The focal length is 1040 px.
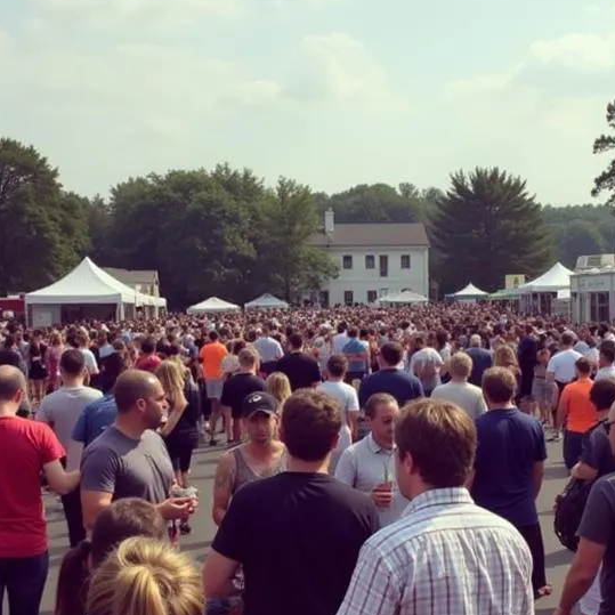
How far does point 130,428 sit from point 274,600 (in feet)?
6.52

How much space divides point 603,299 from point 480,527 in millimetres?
29049

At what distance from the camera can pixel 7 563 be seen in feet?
17.5

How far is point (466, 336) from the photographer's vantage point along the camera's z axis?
68.7ft

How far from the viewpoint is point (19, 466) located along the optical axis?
5330mm

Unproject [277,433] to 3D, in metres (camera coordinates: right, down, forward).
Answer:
(-0.16, 0.70, 5.76)

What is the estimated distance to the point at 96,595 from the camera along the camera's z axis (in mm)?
1886

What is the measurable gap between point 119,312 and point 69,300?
130 inches

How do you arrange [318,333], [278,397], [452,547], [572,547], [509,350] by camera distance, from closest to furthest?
[452,547] → [572,547] → [278,397] → [509,350] → [318,333]

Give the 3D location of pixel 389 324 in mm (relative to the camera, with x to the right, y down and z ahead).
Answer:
(2638, 563, 33147)

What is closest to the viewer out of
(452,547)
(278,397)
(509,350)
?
(452,547)

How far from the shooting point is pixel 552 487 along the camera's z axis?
12692mm

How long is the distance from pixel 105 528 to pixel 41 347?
1784cm

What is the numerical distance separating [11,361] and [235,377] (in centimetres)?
616

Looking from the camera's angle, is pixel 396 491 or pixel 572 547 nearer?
pixel 572 547

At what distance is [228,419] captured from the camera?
16.5m

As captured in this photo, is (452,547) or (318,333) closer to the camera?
(452,547)

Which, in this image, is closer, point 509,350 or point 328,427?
point 328,427

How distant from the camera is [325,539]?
3.43m

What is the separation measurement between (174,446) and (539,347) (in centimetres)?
897

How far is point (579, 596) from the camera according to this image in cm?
392

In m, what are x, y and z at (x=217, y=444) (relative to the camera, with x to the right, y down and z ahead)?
(-1.47, 2.25, 16.96)

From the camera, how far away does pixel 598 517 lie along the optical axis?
12.4 feet
